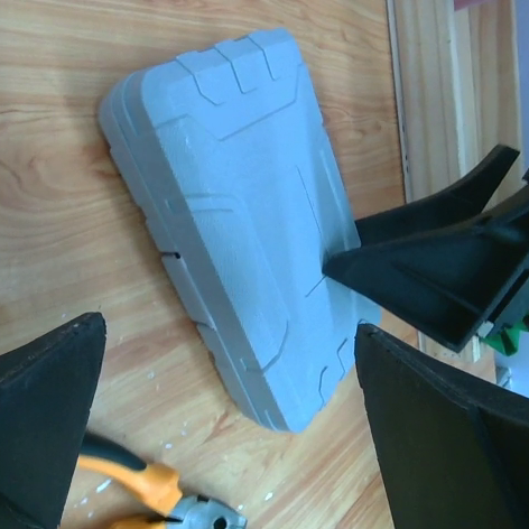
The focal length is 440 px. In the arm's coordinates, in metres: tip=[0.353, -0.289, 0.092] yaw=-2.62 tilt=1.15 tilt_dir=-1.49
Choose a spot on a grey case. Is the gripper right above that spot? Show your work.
Grey case: at (221, 151)
Spot straight below the gripper: (111, 321)
Gap right in the image ≈ 0.021 m
Gap up in the image ≈ 0.075 m
Image right, in the arm's axes = (cos(yaw), sin(yaw)) = (cos(-2.62), sin(-2.62)) = (-0.867, -0.498)
Image up, in the arm's axes = (-sin(yaw), cos(yaw)) = (0.498, -0.867)
Move = gap right × image right + gap up × image up = 0.021 × (-0.867, -0.498) + 0.075 × (0.498, -0.867) = (0.019, -0.075) m
New position = tip + move = (0.353, -0.289) + (0.019, -0.075) = (0.372, -0.364) m
Length of the move = √(0.019² + (-0.075)²) = 0.077 m
Lined up (within 0.02 m)? 0.077 ≥ 0.02, so no
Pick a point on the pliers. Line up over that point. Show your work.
Pliers: at (194, 516)
Spot straight below the gripper: (111, 321)
Gap right in the image ≈ 0.043 m
Gap up in the image ≈ -0.097 m
Image right, in the arm's axes = (cos(yaw), sin(yaw)) = (cos(-2.62), sin(-2.62)) = (-0.867, -0.498)
Image up, in the arm's axes = (-sin(yaw), cos(yaw)) = (0.498, -0.867)
Move = gap right × image right + gap up × image up = 0.043 × (-0.867, -0.498) + (-0.097) × (0.498, -0.867) = (-0.086, 0.063) m
New position = tip + move = (0.353, -0.289) + (-0.086, 0.063) = (0.267, -0.226) m
Length of the move = √((-0.086)² + 0.063²) = 0.107 m
Lined up to begin with (within 0.02 m)? 0.107 ≥ 0.02, so no
